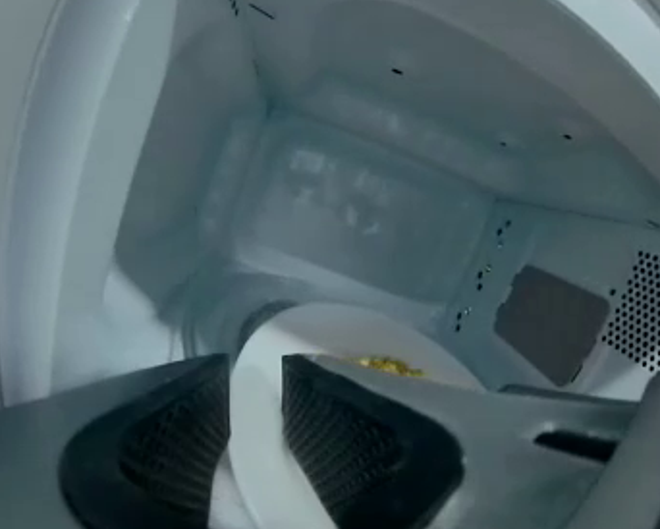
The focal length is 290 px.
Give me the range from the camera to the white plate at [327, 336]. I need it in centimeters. around 14.4 centimeters
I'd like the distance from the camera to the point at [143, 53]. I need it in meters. around 0.049 meters
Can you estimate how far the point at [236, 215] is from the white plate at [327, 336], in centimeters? around 20.3 centimeters
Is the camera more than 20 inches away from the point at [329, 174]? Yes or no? no
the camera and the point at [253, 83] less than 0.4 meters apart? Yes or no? yes
